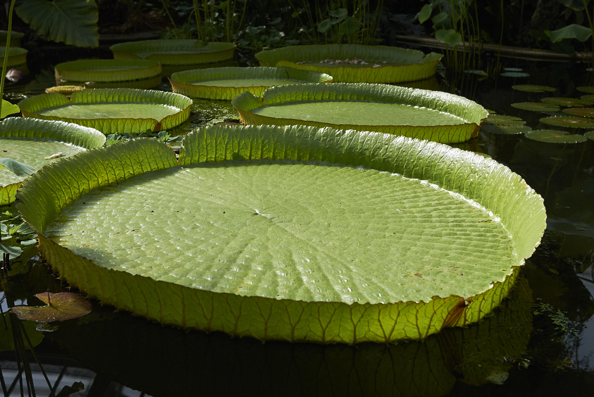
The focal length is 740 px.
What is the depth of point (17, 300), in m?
1.757
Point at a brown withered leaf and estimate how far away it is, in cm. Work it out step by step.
Position in the image: (55, 307)
Endpoints: (12, 312), (90, 303)
Size in the image = sqrt((90 - 12)^2 + (312 - 303)^2) = 79 px
Physical size: about 18.3 cm
Depth = focal length * physical size / size in the image = 740 * 18.3 / 79 = 171.4 cm
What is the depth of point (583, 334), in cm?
166.4
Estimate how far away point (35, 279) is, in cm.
184.6
